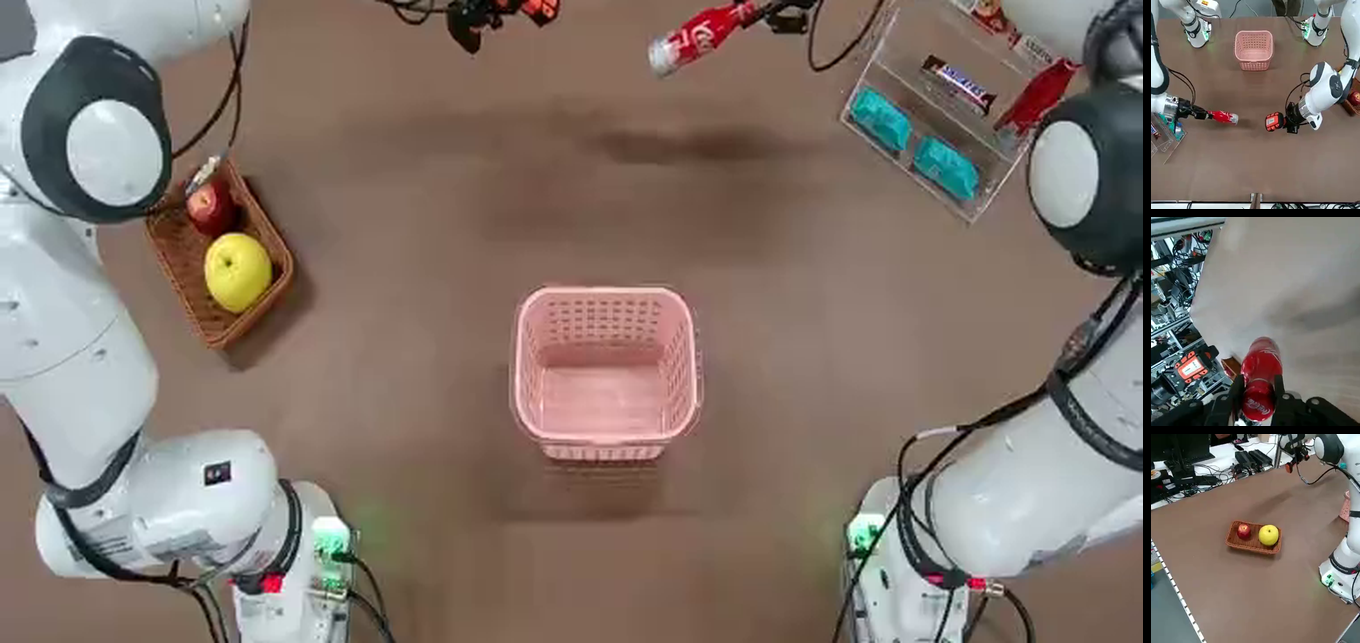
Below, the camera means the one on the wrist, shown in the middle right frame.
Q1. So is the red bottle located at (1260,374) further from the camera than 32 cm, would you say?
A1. No

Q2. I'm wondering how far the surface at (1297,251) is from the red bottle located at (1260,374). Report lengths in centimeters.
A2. 29.4 cm

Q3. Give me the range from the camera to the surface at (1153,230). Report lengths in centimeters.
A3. 39.5 cm

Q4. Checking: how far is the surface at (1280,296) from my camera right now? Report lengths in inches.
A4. 18.7 in

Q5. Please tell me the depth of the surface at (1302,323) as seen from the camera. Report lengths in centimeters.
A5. 45.7 cm

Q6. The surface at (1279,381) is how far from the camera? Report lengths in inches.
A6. 5.2 in

